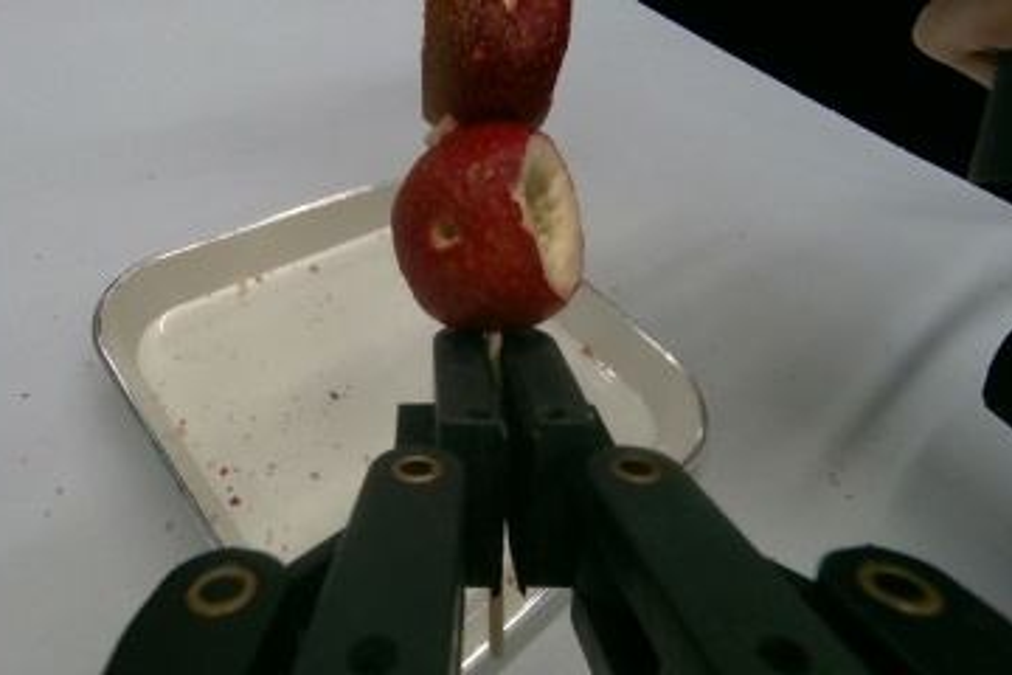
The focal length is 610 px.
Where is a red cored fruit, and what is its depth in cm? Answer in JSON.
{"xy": [487, 240], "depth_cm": 7.7}
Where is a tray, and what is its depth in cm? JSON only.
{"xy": [265, 330], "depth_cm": 20.3}
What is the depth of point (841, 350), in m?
0.252
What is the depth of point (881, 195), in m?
0.348
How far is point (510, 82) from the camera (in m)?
0.080
